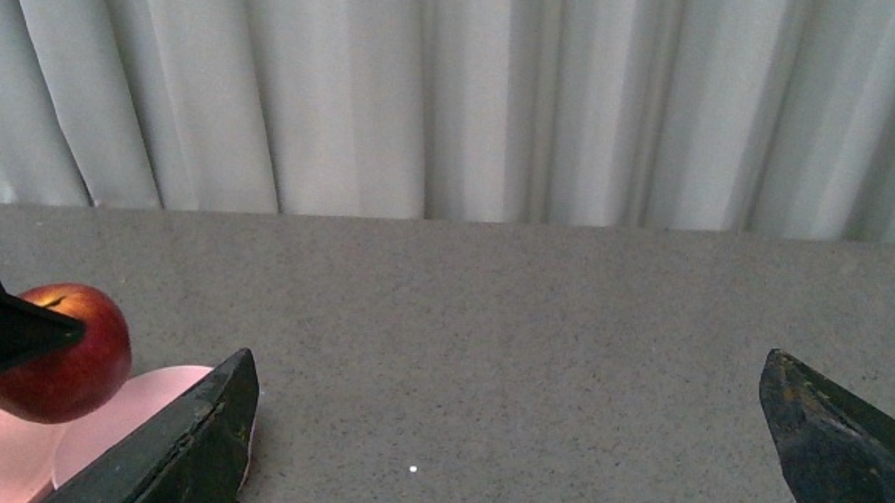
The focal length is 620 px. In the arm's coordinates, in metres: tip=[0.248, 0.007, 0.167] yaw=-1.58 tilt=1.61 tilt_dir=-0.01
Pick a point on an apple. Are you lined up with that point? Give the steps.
Apple: at (70, 381)
Where the gripper would land if lowered straight down: below the image
Error right in the image ≈ -0.215 m
Error up in the image ≈ 0.173 m
Image right, in the arm's axes = (cos(yaw), sin(yaw)) = (cos(-1.58), sin(-1.58)) = (-0.009, -1.000)
Image up, in the arm's axes = (-sin(yaw), cos(yaw)) = (1.000, -0.009)
Move = error right · image right + error up · image up = -0.215 · (-0.009, -1.000) + 0.173 · (1.000, -0.009) = (0.175, 0.213) m
New position = tip + move = (0.248, 0.007) + (0.175, 0.213) = (0.423, 0.220) m
Distance to move = √(0.175² + 0.213²) = 0.276 m
Lined up (within 0.02 m)? 0.276 ≥ 0.02, so no
